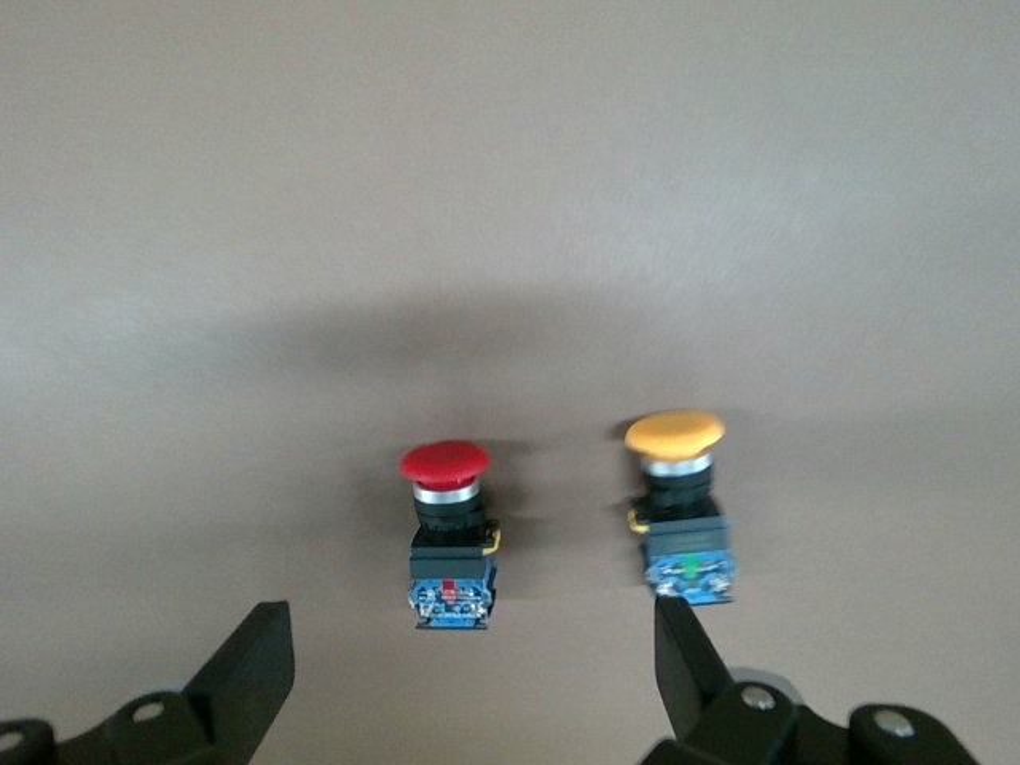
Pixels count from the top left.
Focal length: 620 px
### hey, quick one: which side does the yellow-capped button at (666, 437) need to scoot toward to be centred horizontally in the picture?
left

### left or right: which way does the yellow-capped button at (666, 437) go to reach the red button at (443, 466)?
left

